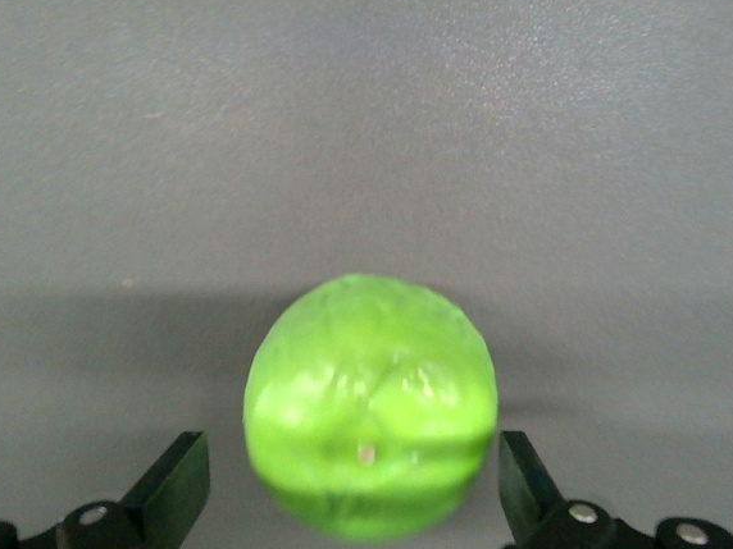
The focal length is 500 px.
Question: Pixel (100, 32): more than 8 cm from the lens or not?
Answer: Yes

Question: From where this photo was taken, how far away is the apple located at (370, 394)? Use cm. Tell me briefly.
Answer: Around 12.3 cm.

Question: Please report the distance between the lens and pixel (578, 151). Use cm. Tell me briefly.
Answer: The camera is 17.5 cm from pixel (578, 151).

